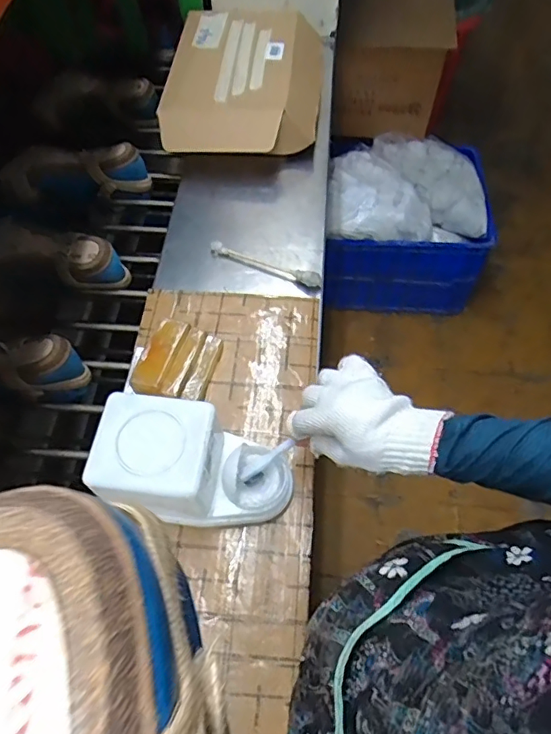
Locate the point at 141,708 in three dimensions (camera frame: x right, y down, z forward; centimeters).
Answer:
(-2.6, 6.7, 10.0)

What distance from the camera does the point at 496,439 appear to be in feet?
1.377

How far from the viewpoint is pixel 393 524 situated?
1310 millimetres

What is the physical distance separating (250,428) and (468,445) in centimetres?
26.1

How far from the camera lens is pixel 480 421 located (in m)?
0.435

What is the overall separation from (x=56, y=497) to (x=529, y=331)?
1.822 metres

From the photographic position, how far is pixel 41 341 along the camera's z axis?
649 mm

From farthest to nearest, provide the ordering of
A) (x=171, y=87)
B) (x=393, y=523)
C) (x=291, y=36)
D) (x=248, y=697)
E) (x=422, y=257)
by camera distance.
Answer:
(x=422, y=257) > (x=393, y=523) > (x=291, y=36) > (x=171, y=87) > (x=248, y=697)

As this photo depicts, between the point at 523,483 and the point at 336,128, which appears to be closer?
the point at 523,483

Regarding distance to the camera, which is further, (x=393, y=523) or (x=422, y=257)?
(x=422, y=257)

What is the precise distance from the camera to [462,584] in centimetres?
34.9

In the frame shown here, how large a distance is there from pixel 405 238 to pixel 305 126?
2.117 ft

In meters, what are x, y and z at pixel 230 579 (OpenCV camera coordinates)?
(-0.046, 0.216, 0.520)

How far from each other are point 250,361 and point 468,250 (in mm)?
995

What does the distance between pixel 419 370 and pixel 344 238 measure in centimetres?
47.8

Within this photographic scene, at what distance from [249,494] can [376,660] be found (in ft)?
0.757

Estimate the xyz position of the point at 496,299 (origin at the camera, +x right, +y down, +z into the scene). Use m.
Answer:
(0.747, -0.227, 1.729)

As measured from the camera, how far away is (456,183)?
1.434 m

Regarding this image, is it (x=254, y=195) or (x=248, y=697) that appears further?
(x=254, y=195)

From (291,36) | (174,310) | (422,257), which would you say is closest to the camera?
(174,310)

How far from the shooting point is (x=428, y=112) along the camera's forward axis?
1424 mm

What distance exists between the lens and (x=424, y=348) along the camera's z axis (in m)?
1.597

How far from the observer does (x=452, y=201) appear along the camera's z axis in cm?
143.0
